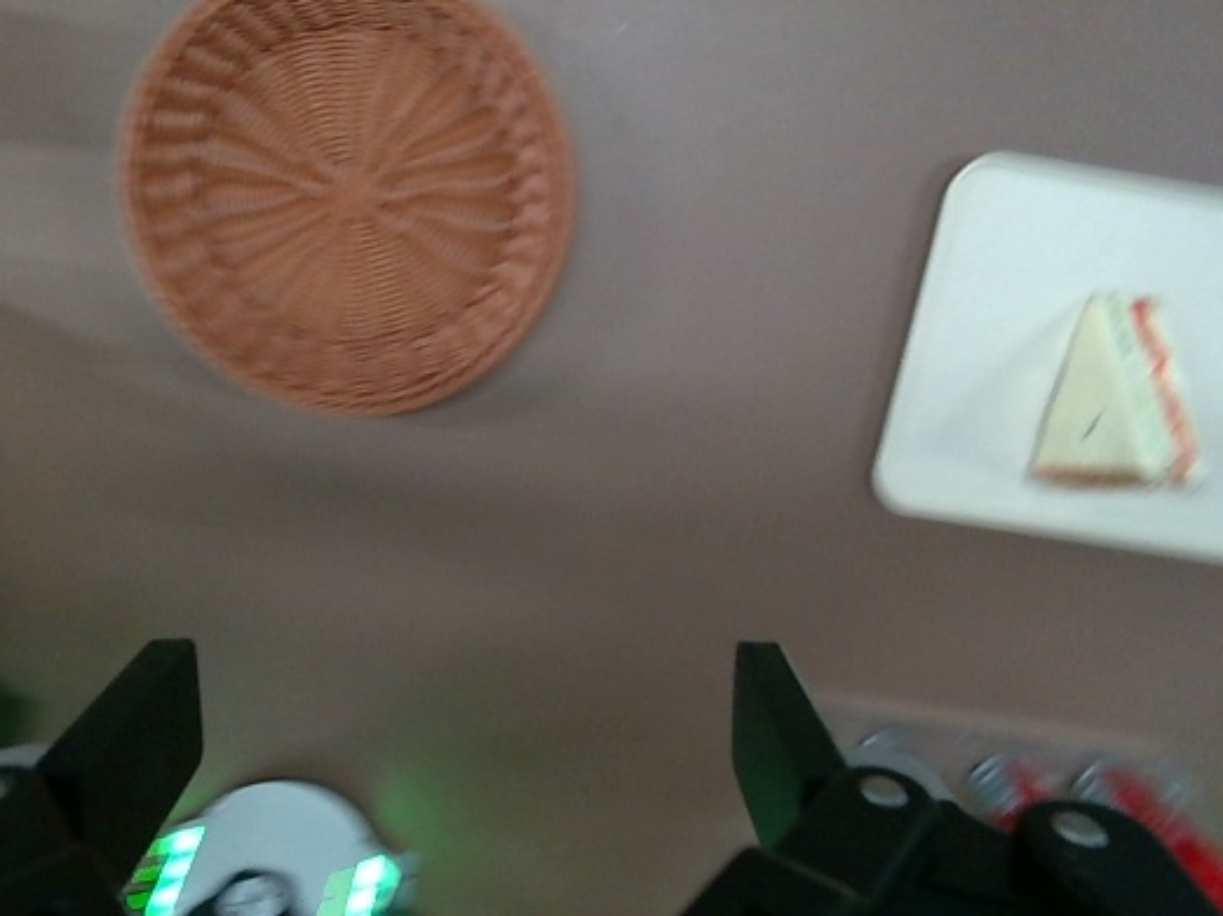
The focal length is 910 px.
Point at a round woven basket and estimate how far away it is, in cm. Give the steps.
Pixel: (350, 158)
Edge pixels: (123, 185), (571, 185)
Apparent span = 571 - 123 = 448 px
Physical span: about 28.8 cm
Depth = focal length * physical span / apparent span = 910 * 28.8 / 448 = 58.5 cm
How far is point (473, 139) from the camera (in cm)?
61.4
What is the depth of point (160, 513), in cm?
69.2
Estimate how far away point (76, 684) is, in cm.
72.5
